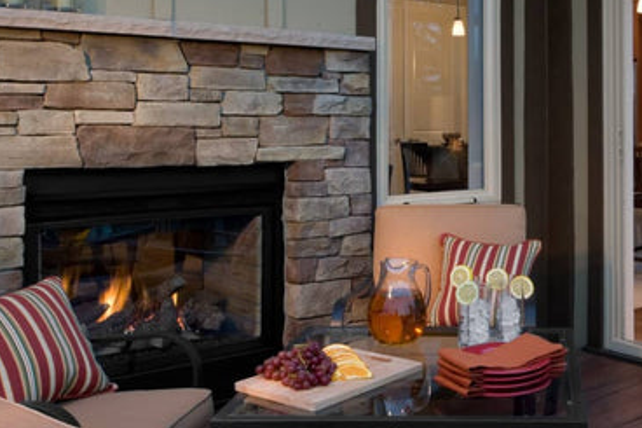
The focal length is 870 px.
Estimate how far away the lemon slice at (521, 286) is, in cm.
281.7
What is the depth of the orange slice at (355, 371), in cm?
243.4
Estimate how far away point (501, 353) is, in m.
2.47
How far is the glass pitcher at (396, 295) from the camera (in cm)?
278.9
